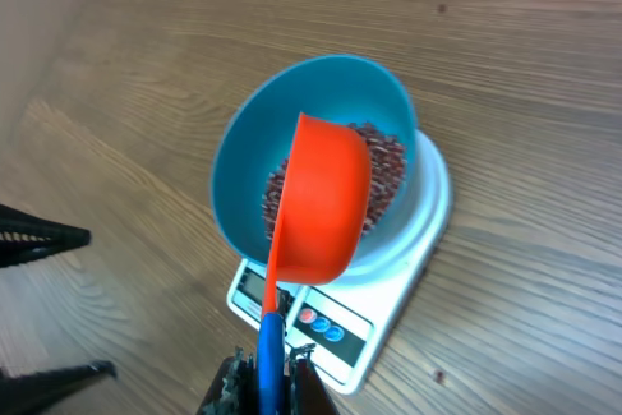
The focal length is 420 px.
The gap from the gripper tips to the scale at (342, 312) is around 249mm.
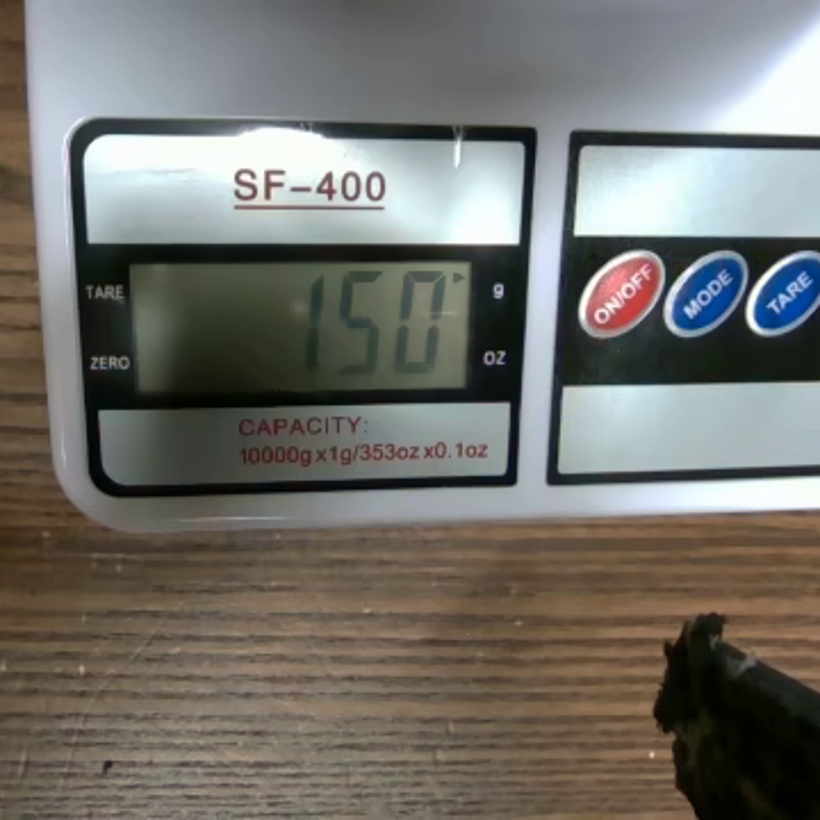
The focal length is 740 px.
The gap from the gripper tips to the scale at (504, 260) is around 66mm.
